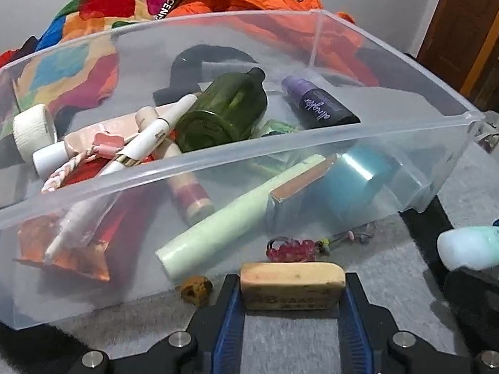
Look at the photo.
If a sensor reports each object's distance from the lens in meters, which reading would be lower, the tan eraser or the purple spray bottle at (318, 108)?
The tan eraser

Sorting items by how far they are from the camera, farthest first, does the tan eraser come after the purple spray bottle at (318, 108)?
Yes

